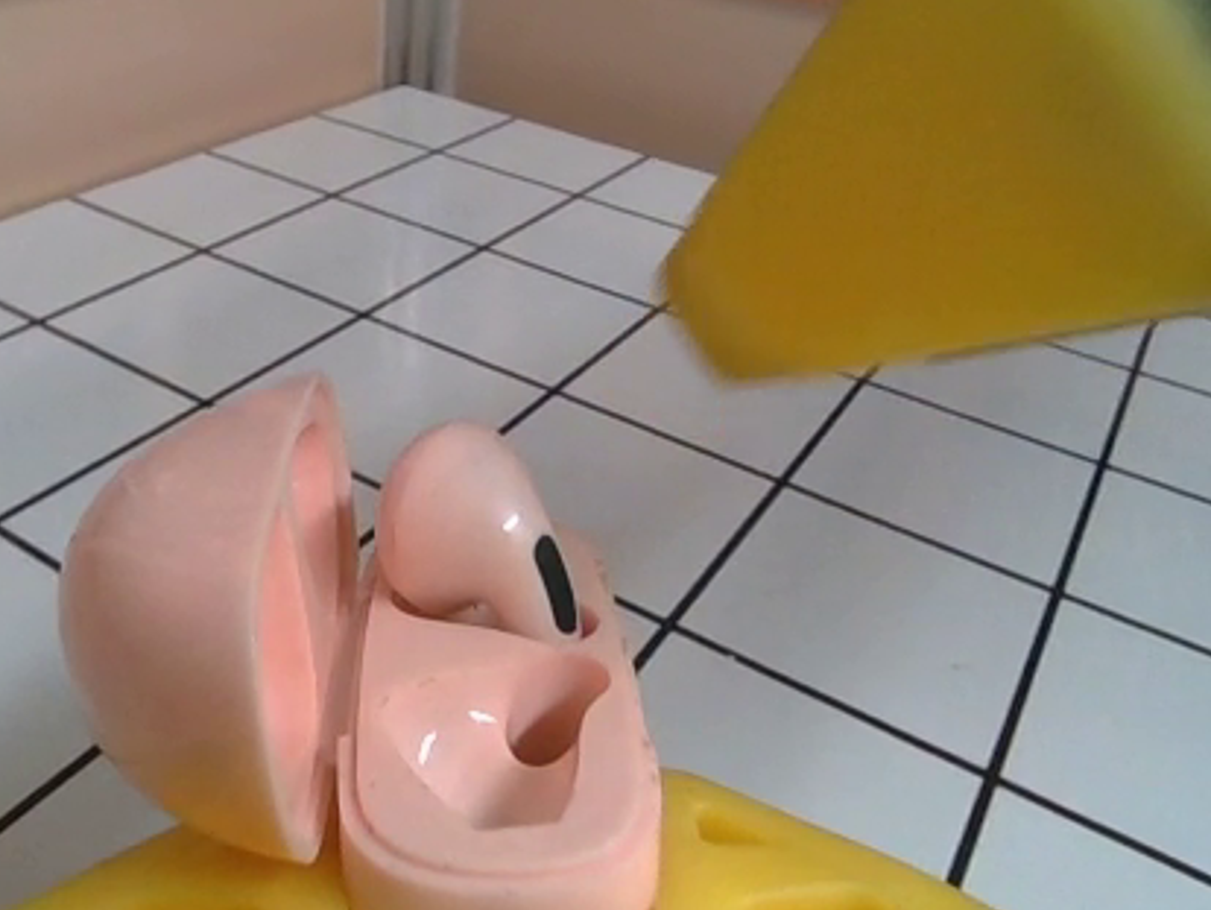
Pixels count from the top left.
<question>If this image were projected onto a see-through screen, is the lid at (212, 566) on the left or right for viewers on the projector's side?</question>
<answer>left</answer>
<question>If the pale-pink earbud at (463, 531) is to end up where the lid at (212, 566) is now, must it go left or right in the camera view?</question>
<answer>left</answer>
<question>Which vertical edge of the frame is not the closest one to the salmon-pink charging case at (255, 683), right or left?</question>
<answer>right</answer>
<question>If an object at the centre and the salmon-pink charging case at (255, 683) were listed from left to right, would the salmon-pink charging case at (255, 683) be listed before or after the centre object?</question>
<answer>before</answer>
